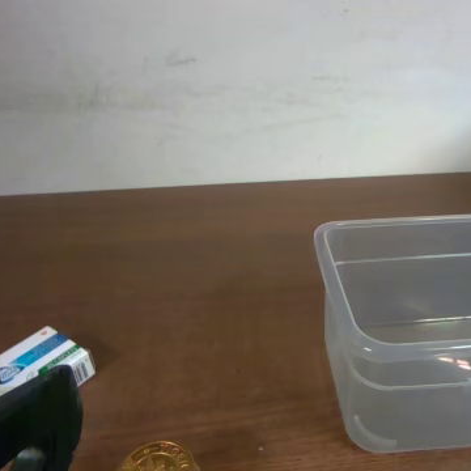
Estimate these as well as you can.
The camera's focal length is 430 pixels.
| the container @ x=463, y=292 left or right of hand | right |
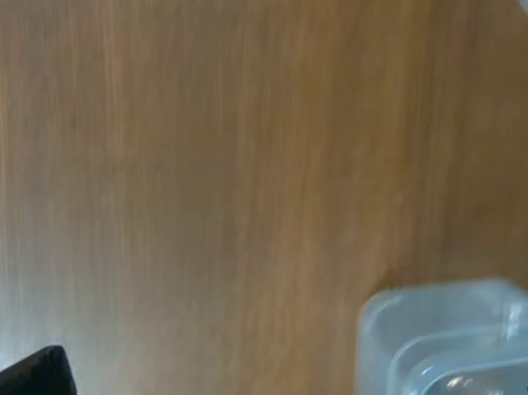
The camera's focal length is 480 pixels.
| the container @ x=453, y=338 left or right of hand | right |
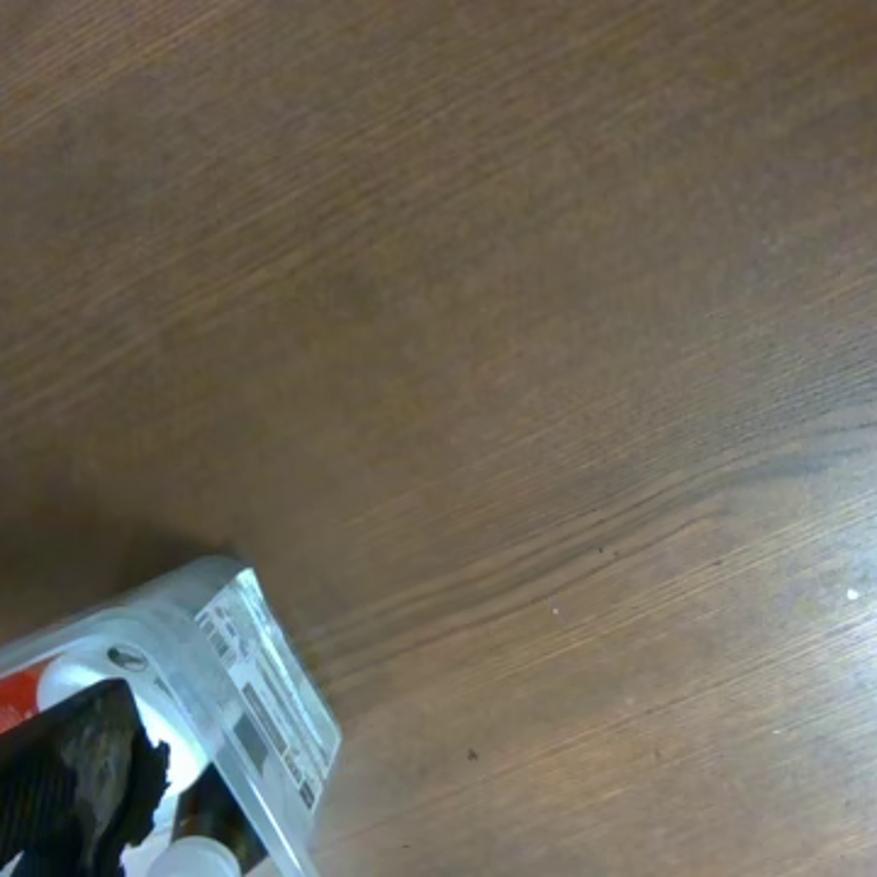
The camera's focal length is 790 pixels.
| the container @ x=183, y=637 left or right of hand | left |
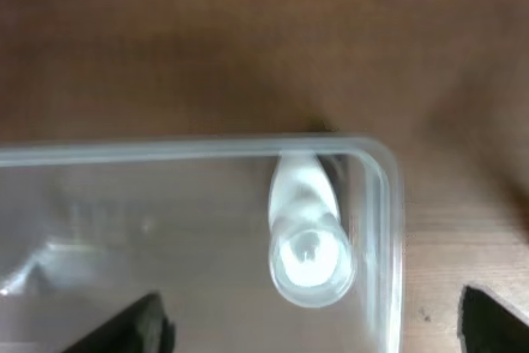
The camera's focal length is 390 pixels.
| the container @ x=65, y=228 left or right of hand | left |
